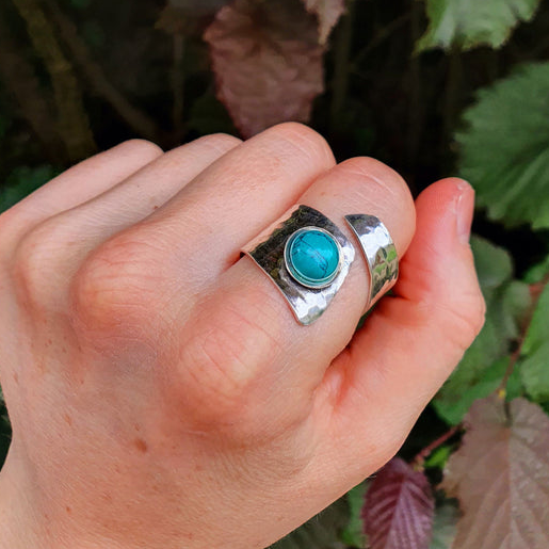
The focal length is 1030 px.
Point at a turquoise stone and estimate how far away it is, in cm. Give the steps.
Pixel: (312, 257)
Edges: (305, 228), (321, 287)
Span in the image = √((321 - 305)² + (287 - 228)²) = 61 px
Actual span ≈ 1.1 cm
Depth = focal length · actual span / span in the image = 1030 · 1.1 / 61 = 18.6 cm
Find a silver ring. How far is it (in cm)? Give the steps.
Pixel: (323, 259)
Edges: (244, 253), (397, 254)
Span in the image = √((397 - 244)² + (254 - 253)²) = 153 px
Actual span ≈ 2.7 cm
Depth = focal length · actual span / span in the image = 1030 · 2.7 / 153 = 18.2 cm
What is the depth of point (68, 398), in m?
0.190
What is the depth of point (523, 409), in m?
0.246
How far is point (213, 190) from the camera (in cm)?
19.3
